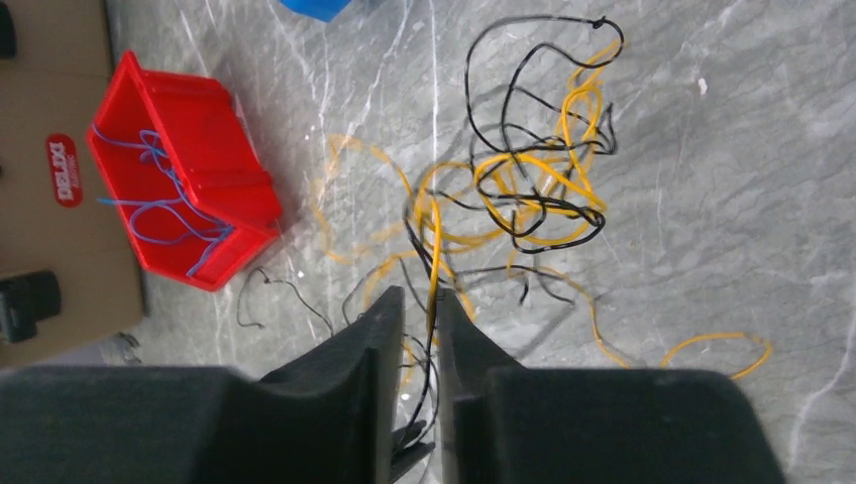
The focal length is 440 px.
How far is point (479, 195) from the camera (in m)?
0.288
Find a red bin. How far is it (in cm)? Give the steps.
Location: (177, 105)
Endpoints: (129, 51), (231, 276)
Size in pixels = √((231 − 129)² + (276 − 51)²) = 247 px
Actual size ≈ 19.9 cm
Depth = focal length × actual size ÷ size in pixels = 440 × 19.9 ÷ 247 = 35.4 cm
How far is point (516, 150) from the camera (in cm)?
26.9
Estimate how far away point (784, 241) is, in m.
0.207
